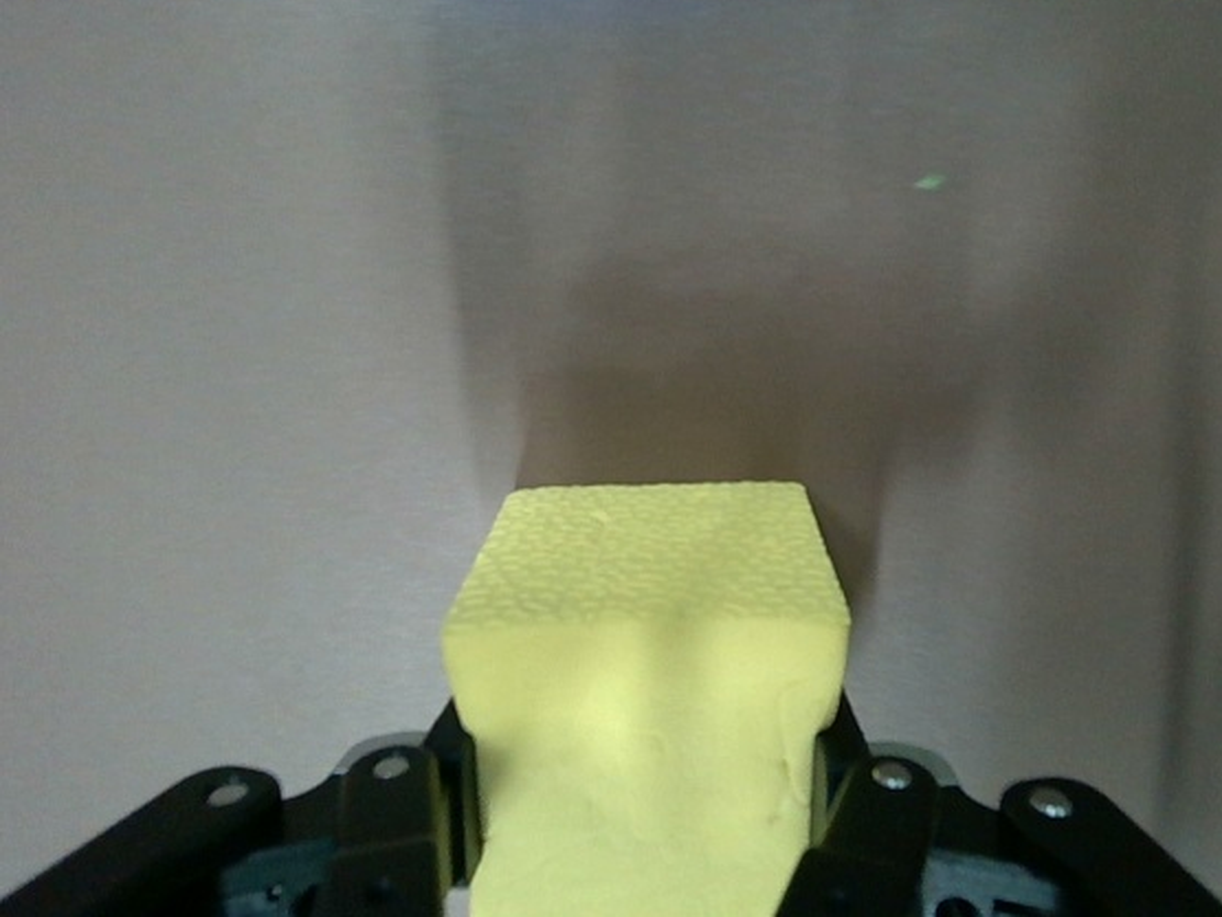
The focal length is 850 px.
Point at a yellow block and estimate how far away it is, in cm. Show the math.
Location: (647, 636)
Edges: (456, 700), (836, 700)
Apparent span = 836 - 456 = 380 px
Real span ≈ 5.4 cm
Depth = focal length · real span / apparent span = 850 · 5.4 / 380 = 12.1 cm
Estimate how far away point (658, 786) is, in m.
0.12
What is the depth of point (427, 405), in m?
0.17
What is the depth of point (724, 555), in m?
0.14
